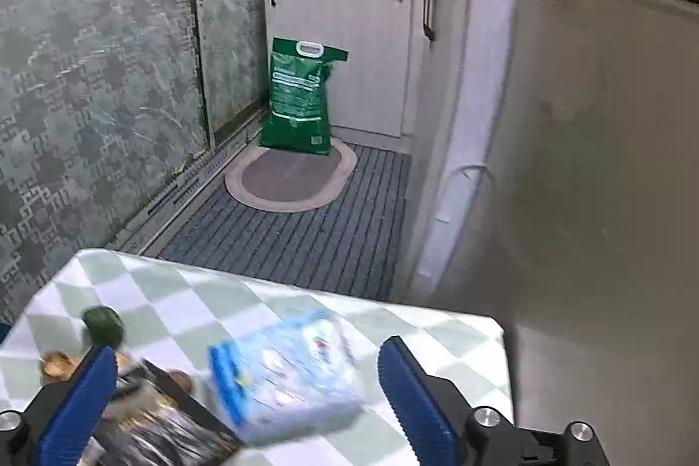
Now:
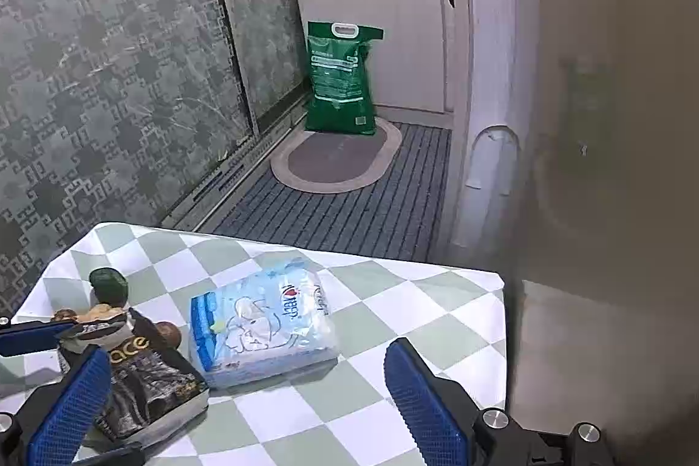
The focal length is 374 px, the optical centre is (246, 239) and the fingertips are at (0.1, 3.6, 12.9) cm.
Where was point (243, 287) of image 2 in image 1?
[268, 338]
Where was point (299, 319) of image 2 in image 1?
[331, 373]
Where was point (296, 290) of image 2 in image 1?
[324, 343]
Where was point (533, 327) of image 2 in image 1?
[535, 372]
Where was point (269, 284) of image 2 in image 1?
[296, 337]
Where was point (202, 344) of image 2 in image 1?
[228, 398]
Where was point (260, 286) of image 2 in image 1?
[286, 338]
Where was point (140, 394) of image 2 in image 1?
[178, 460]
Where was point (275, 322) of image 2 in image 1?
[308, 377]
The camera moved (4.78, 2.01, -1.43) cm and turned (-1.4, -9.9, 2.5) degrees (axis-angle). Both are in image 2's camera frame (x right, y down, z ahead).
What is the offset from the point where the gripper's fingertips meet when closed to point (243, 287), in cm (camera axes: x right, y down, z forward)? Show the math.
Match in image 1: (268, 338)
Lens distortion: small
With the camera's turn undone = (268, 338) rotated by (1.4, 9.9, -2.5) degrees = (338, 328)
Parallax in x = 338 - 243 = 95 px
Pixels from centre = 338 - 246 = 92 px
Depth = (focal length · move right - pixels from centre · move ahead) / parallax = (374 · 4.78 - 92 · (-1.43)) / 95 = (1787.72 - (-131.56)) / 95 = 1919.28 / 95 = 20.2 cm
Right of the camera = (x - centre x) · depth / focal length = (243 - 246) · 20.2 / 374 = -0.2 cm
Down from the camera = (y - centre y) · depth / focal length = (287 - 239) · 20.2 / 374 = 2.6 cm
From the fingertips = (right, down, depth) - fingertips = (-0.2, 2.6, 20.2) - (0.1, 3.6, 12.9) = (-0.3, -1.0, 7.3) cm
Would the fingertips close on that exact spot? no
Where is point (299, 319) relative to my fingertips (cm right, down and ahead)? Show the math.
Match in image 1: (331, 373)
Lens distortion: small
With the camera's turn undone = (331, 373) rotated by (1.4, 9.9, -2.5) degrees = (407, 365)
Parallax in x = 407 - 299 = 108 px
Pixels from centre = 407 - 246 = 161 px
Depth = (focal length · move right - pixels from centre · move ahead) / parallax = (374 · 4.78 - 161 · (-1.43)) / 108 = (1787.72 - (-230.23)) / 108 = 2017.95 / 108 = 18.7 cm
Right of the camera = (x - centre x) · depth / focal length = (299 - 246) · 18.7 / 374 = 2.6 cm
Down from the camera = (y - centre y) · depth / focal length = (319 - 239) · 18.7 / 374 = 4.0 cm
From the fingertips = (right, down, depth) - fingertips = (2.6, 4.0, 18.7) - (0.1, 3.6, 12.9) = (2.5, 0.4, 5.8) cm
Would the fingertips close on that exact spot? no
